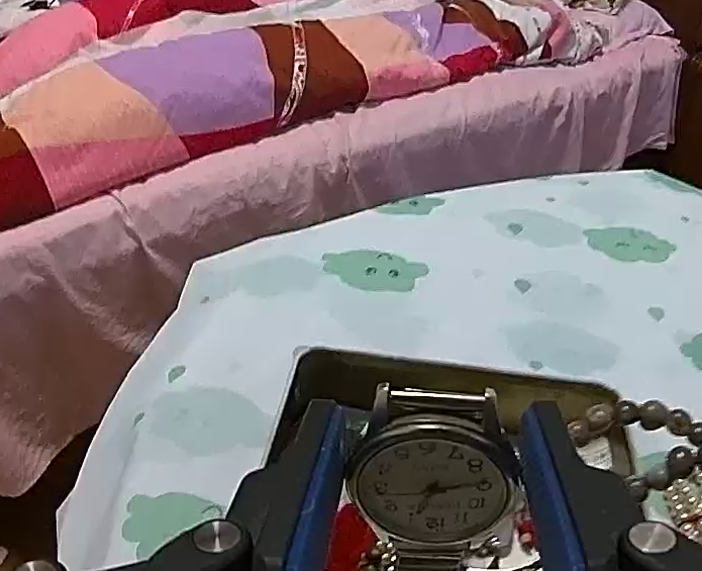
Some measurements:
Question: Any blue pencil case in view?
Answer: no

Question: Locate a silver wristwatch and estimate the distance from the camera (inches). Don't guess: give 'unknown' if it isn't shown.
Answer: column 431, row 483, 5 inches

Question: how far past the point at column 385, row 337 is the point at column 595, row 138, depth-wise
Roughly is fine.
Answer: 38 inches

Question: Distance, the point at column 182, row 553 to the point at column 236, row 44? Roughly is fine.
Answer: 37 inches

